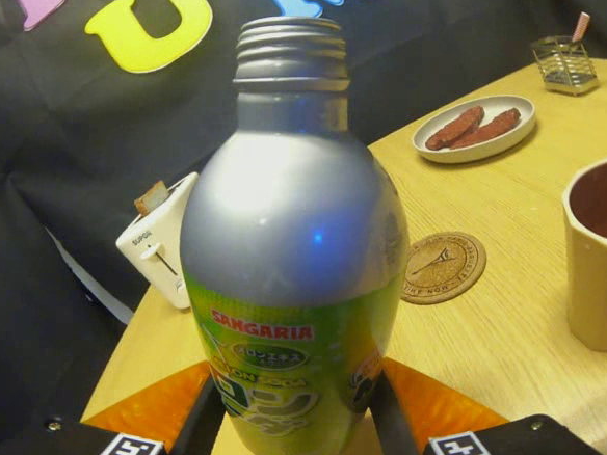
**Question:** Of the wooden tabletop at <538, 329> and the point at <104, 244>, which is a longer way from the camera?
(1) the point at <104, 244>
(2) the wooden tabletop at <538, 329>
**Answer:** (1) the point at <104, 244>

**Question:** Could you figure out which of the uncapped silver-and-green metal bottle at <292, 257> and the point at <324, 431> is farther away?
(1) the uncapped silver-and-green metal bottle at <292, 257>
(2) the point at <324, 431>
**Answer:** (2) the point at <324, 431>

**Question:** how far away is the wooden tabletop at <538, 329> from the uncapped silver-and-green metal bottle at <292, 257>
(1) 0.404 m
(2) 0.216 m
**Answer:** (2) 0.216 m

**Question:** how far away is the point at <434, 174> from the camera in this shot
(1) 2.522 m
(2) 0.438 m
(3) 1.407 m
(4) 0.785 m
**Answer:** (2) 0.438 m

